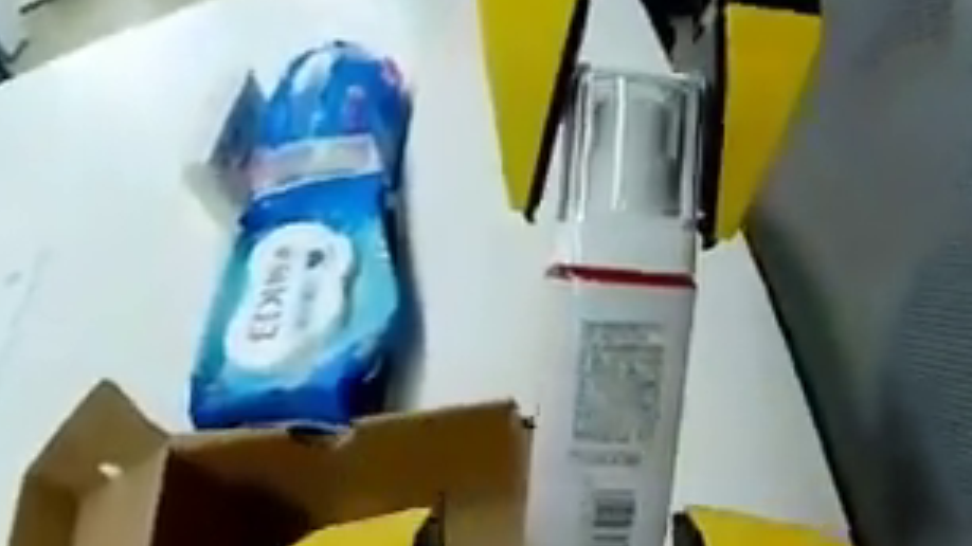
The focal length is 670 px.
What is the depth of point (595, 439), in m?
0.12
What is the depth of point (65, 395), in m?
0.37
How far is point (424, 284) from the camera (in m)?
0.40
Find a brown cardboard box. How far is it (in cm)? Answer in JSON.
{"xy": [147, 528], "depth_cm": 20.8}
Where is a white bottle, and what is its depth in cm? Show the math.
Location: (621, 280)
Endpoints: (547, 357), (683, 370)
Span in pixels = sqrt((683 - 547)**2 + (370 - 357)**2) = 137 px
True span ~ 2.5 cm
Depth = focal length * true span / span in pixels = 670 * 2.5 / 137 = 12.2 cm
